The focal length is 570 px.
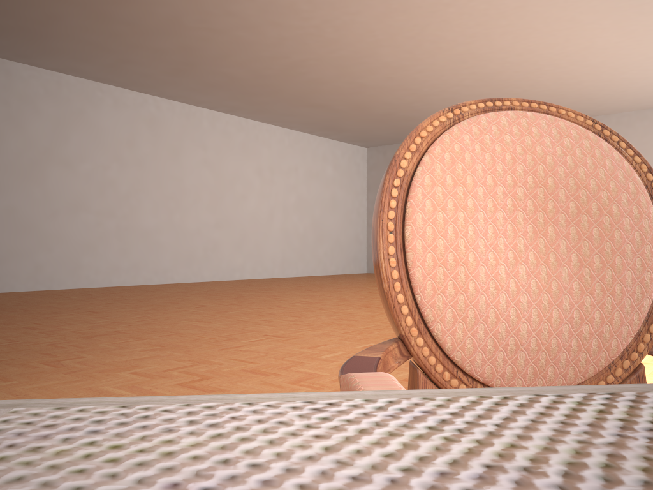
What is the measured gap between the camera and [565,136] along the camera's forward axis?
0.72 meters

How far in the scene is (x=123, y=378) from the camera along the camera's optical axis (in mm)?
3196

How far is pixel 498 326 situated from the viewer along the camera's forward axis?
666 millimetres

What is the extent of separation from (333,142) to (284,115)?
127 inches

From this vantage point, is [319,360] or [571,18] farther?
[571,18]

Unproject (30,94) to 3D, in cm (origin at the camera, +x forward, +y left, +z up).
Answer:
(1004, 525, 279)

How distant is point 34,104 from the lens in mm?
10082

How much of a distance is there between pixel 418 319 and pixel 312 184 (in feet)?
50.8

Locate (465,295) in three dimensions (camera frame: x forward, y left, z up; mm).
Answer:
(661, -162, -51)

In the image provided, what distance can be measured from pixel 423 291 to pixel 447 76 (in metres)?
10.7

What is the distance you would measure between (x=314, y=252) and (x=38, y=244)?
7635 mm

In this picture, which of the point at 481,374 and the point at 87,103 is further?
the point at 87,103

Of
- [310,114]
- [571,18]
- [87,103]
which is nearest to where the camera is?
[571,18]

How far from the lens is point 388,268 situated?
0.66 m

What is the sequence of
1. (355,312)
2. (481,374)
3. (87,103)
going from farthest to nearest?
(87,103) → (355,312) → (481,374)

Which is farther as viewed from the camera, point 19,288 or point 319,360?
point 19,288

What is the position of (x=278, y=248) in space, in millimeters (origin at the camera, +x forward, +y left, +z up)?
(14946, 1273, 89)

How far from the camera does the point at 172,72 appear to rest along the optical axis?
1041 cm

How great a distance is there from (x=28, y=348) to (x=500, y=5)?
22.7ft

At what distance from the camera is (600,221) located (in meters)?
0.69

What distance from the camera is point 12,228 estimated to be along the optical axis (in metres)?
9.80

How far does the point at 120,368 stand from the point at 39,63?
8.48 m

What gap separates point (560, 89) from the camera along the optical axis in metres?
11.5
